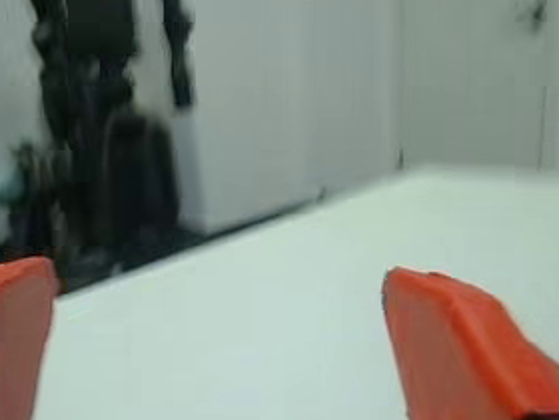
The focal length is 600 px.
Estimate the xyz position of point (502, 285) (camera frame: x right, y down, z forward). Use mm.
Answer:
(206, 71, 575)

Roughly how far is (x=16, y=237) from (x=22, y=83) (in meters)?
0.79

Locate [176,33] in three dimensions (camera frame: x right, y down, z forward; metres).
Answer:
(-0.335, -0.556, 2.063)

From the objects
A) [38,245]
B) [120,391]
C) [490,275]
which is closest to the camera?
[120,391]

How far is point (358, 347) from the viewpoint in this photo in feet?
1.57

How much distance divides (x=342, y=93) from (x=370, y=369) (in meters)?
3.10

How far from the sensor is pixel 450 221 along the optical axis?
792 millimetres

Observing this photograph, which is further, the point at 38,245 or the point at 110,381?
the point at 38,245

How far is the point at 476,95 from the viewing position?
3222mm

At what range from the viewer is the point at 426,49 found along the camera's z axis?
3.40 metres

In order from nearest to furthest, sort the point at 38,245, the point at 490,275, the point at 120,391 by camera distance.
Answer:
the point at 120,391, the point at 490,275, the point at 38,245

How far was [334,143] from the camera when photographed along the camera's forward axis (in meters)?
3.47

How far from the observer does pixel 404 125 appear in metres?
3.62

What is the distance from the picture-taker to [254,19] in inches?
121.73

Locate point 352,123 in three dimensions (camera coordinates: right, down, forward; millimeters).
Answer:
(393, -459, 3513)

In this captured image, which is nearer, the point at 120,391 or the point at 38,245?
the point at 120,391

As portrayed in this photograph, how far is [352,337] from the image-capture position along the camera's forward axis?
0.49 metres

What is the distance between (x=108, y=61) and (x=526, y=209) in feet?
4.96

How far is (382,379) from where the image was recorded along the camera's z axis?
0.43m

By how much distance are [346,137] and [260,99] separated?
0.58 m

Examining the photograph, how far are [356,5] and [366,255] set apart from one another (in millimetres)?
2898

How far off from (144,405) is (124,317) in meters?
0.18
